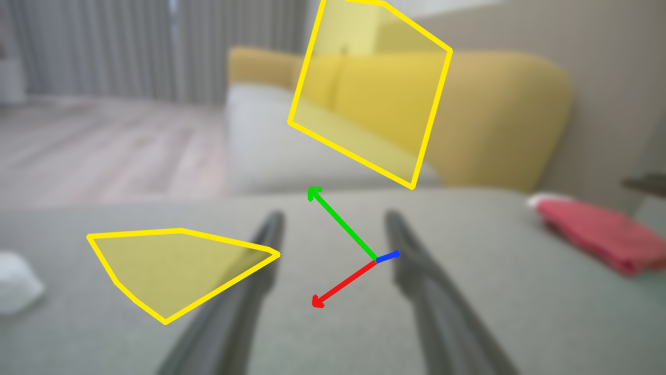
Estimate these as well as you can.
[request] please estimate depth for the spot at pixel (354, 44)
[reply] 78.3 inches
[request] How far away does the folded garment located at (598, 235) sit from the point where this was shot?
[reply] 12.7 inches
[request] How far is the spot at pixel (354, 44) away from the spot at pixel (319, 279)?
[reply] 86.6 inches
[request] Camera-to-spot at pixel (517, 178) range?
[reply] 28.9 inches
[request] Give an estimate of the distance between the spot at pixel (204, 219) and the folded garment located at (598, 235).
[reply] 19.6 inches
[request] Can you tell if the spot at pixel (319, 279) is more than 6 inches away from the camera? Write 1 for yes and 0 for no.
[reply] 1
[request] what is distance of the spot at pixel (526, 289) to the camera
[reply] 9.7 inches
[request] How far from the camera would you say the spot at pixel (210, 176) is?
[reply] 50.7 inches
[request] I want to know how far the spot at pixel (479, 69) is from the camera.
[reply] 27.1 inches
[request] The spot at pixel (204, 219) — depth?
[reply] 11.3 inches
